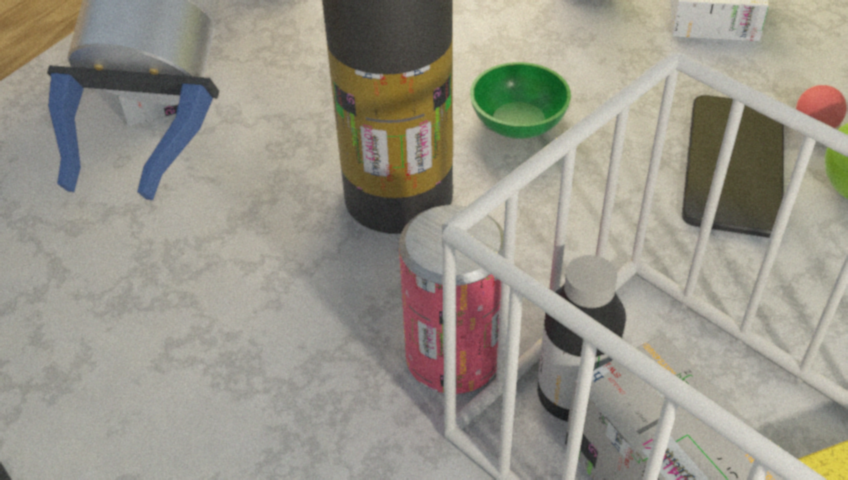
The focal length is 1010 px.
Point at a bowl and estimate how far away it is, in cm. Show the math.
Location: (520, 99)
Edges: (471, 100), (570, 100)
Apparent size = 570 − 471 = 99 px
Real size ≈ 8.4 cm
Distance from the camera = focal length × real size / apparent size = 1010 × 8.4 / 99 = 85.7 cm
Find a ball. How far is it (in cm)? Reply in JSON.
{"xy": [823, 105], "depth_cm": 82.5}
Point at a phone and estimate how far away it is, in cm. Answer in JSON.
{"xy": [745, 173], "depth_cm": 81.0}
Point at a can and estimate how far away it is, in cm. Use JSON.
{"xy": [469, 303], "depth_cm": 60.9}
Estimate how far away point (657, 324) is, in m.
0.719
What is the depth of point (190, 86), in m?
0.570
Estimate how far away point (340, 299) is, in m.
0.741
